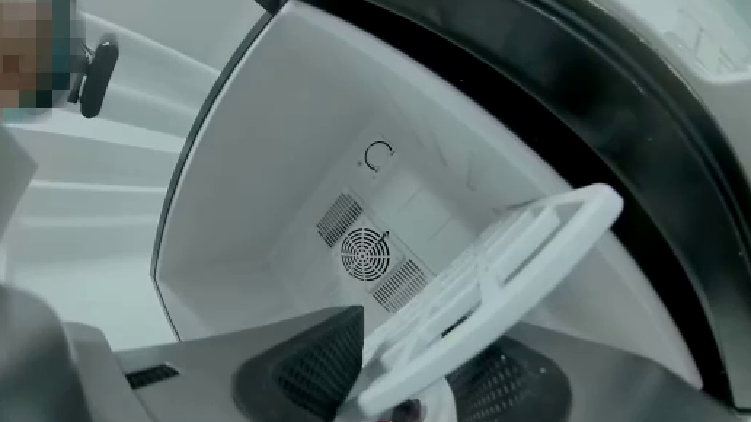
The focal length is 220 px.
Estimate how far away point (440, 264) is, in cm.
29.1
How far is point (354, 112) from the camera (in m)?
0.280
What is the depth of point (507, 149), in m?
0.087
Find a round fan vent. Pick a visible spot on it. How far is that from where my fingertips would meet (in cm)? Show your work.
Where the fingertips would meet: at (390, 303), depth: about 10.7 cm
Round fan vent: at (364, 251), depth: about 31.7 cm
Forward = object depth - fingertip depth = 31.7 - 10.7 = 21.0 cm
Right of the fingertips: about -5.2 cm
Down from the fingertips: about 2.2 cm
Straight-line distance = sqrt(forward^2 + right^2 + down^2) = sqrt(21.0^2 + (-5.2)^2 + 2.2^2) = 21.7 cm
